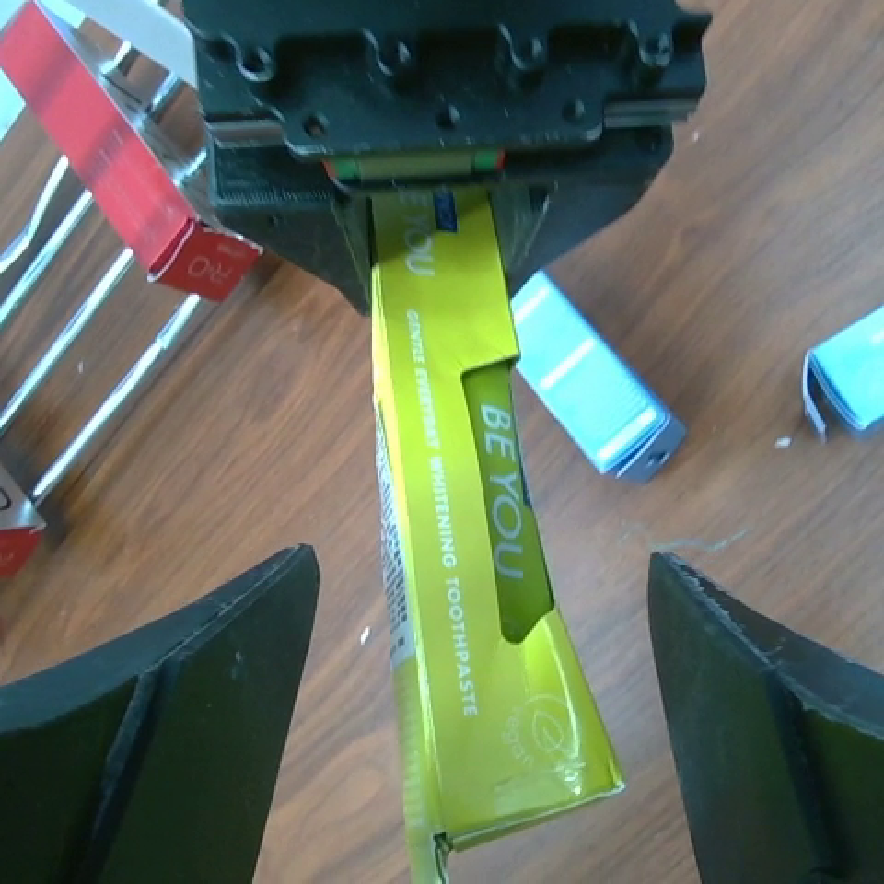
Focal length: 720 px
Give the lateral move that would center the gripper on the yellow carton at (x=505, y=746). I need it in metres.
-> 0.005 m right.
